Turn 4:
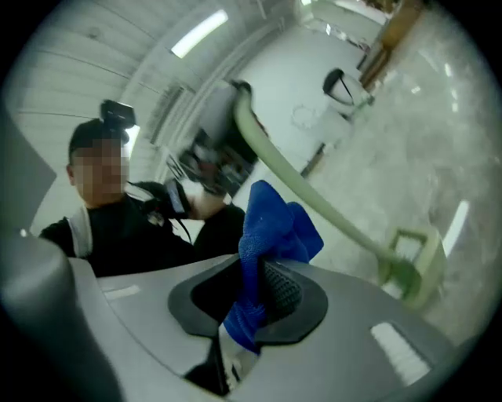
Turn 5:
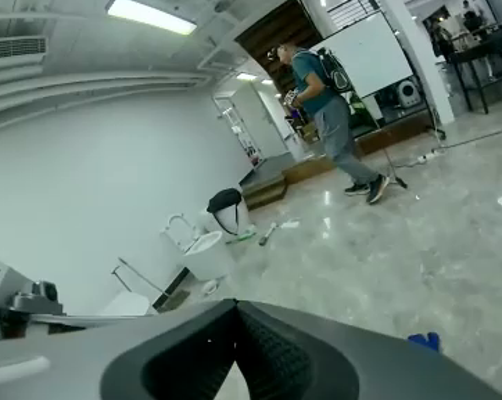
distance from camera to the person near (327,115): 1.69m.
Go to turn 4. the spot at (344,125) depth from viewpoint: 1.06m.
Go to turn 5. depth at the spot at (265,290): 1.59m.
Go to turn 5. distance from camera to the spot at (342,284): 1.24m.
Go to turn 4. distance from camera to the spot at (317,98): 1.69m.
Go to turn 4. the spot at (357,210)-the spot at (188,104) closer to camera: The spot at (357,210).
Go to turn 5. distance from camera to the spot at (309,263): 1.60m.
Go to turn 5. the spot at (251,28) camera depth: 2.96m.
